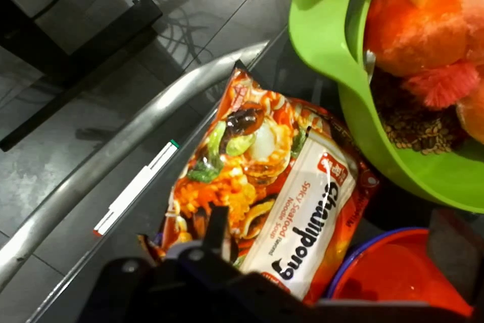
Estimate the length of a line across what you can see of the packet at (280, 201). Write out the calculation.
True size ≈ 12.4 cm
Edge pixels: (191, 158), (351, 236)
Size in pixels = √((351 − 191)² + (236 − 158)²) = 178 px
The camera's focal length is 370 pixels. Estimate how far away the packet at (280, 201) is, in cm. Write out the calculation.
Distance from the camera = focal length × true size ÷ size in pixels = 370 × 12.4 ÷ 178 = 25.8 cm
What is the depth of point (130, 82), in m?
1.026
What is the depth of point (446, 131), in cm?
29.6
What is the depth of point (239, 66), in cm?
25.4
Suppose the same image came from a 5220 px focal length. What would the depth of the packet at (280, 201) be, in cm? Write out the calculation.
Distance from the camera = focal length × true size ÷ size in pixels = 5220 × 12.4 ÷ 178 = 363.6 cm
